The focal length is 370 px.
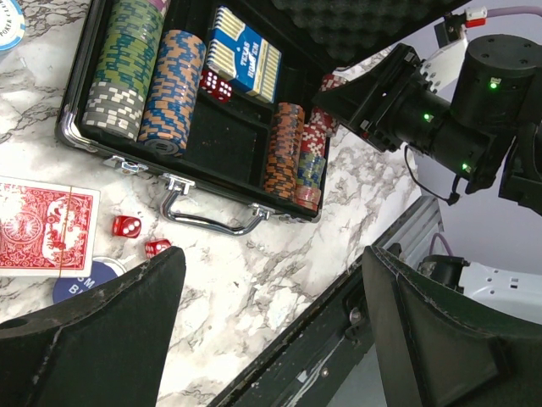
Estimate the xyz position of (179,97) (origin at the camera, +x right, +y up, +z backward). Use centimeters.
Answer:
(-7.6, 8.9, -31.2)

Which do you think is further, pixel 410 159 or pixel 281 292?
pixel 410 159

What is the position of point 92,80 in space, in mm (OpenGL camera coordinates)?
(-133, 91, -282)

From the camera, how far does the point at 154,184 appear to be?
345 mm

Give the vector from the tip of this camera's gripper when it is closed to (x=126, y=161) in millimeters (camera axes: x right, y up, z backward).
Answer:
(-114, 53, -144)

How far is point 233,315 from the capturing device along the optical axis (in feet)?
1.32

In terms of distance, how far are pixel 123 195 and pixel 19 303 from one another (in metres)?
0.11

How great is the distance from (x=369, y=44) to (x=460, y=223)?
1.670 feet

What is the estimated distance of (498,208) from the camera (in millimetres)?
727

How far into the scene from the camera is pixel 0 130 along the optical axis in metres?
0.27

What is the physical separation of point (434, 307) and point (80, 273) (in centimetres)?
26.0

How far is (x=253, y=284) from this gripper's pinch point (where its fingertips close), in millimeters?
288

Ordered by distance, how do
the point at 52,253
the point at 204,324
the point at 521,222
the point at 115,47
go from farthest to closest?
1. the point at 521,222
2. the point at 204,324
3. the point at 115,47
4. the point at 52,253

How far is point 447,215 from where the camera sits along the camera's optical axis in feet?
2.65

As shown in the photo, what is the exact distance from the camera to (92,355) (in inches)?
3.11

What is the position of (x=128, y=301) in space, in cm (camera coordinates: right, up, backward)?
(-3.7, -2.5, -9.6)

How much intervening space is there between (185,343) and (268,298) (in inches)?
4.52

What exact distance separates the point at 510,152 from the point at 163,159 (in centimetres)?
30.3

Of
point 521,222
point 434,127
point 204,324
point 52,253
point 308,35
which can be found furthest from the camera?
point 521,222

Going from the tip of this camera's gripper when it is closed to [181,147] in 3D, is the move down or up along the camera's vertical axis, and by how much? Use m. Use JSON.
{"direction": "up", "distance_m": 0.069}

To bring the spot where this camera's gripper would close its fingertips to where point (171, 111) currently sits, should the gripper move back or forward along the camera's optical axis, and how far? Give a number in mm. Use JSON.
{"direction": "forward", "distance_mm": 159}

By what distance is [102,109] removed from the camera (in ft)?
0.90

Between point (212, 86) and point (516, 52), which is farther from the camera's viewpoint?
point (212, 86)

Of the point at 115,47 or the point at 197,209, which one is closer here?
the point at 115,47

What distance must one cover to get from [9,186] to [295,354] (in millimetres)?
366

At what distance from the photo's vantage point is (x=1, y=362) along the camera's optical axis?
5.5cm

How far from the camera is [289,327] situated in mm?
471
